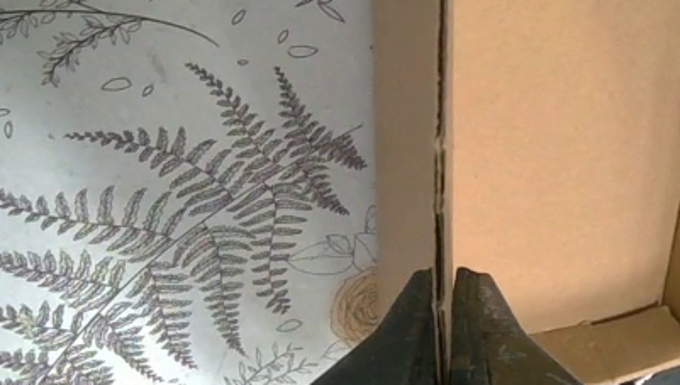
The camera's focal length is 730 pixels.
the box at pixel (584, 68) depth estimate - 10.7 inches
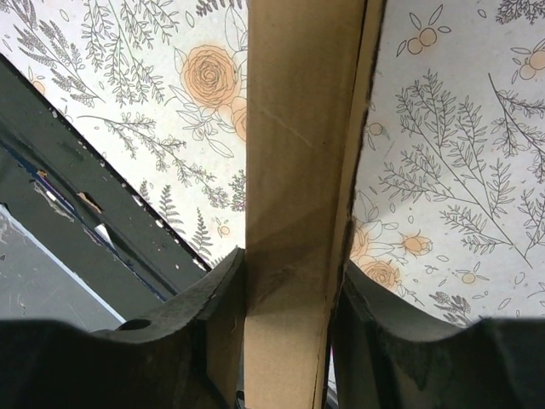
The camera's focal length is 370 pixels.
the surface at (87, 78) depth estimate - 10.6 inches
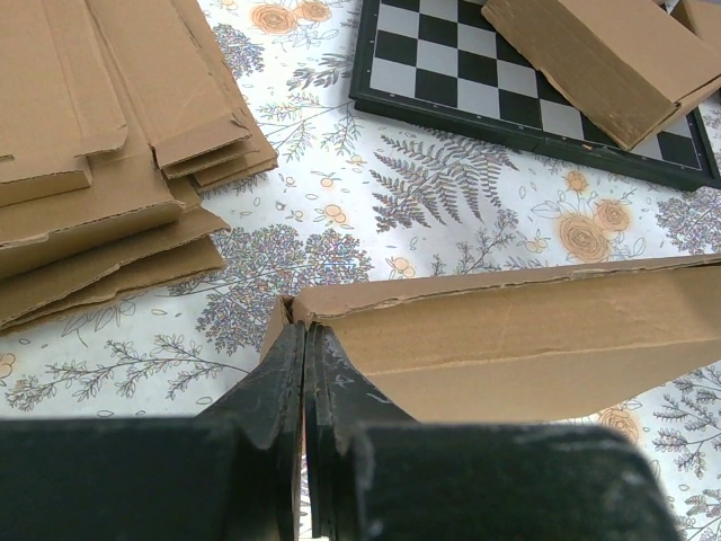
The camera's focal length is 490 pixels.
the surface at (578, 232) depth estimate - 15.2 inches
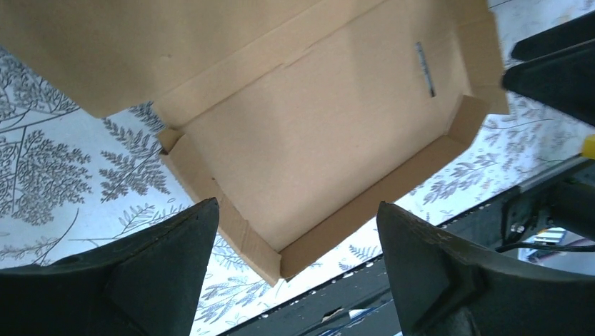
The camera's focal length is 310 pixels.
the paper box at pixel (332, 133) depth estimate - 9.7 inches
